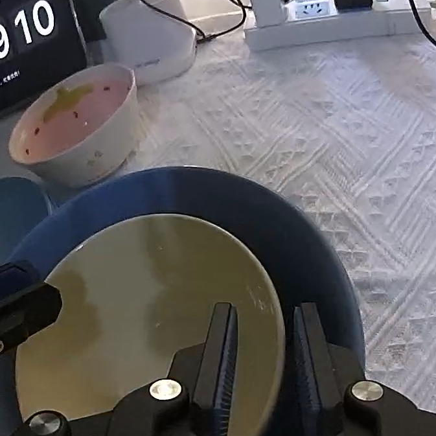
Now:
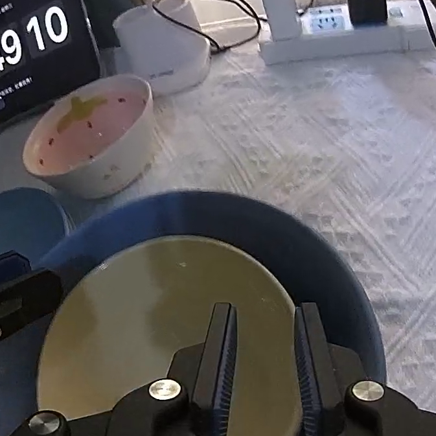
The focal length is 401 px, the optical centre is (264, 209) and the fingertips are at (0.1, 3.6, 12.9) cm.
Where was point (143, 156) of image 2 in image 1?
[127, 143]
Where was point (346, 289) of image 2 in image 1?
[333, 272]
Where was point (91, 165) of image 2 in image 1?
[75, 152]
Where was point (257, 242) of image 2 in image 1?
[242, 226]
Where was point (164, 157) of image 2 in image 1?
[148, 144]
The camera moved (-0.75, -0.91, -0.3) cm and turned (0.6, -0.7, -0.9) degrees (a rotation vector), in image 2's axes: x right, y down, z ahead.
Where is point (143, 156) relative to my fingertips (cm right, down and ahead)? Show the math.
Same point in image 1: (127, 143)
Lens distortion: too large to triangulate
Estimated depth ≈ 29.2 cm
Right of the camera ≈ -9.1 cm
Down from the camera ≈ -4.0 cm
Offset = (right, down, depth) - fingertips = (-9.1, -4.0, 29.2) - (0.1, 3.6, 12.9) = (-9.2, -7.6, 16.3) cm
Between the fingers? no
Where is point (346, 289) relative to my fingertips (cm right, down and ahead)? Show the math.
Same point in image 1: (333, 272)
Lens distortion: too large to triangulate
Estimated depth ≈ 13.0 cm
Right of the camera ≈ 2.8 cm
Down from the camera ≈ 2.7 cm
Offset = (right, down, depth) - fingertips = (2.8, 2.7, 13.0) - (0.1, 3.6, 12.9) = (2.7, -0.9, 0.1) cm
Between the fingers? maybe
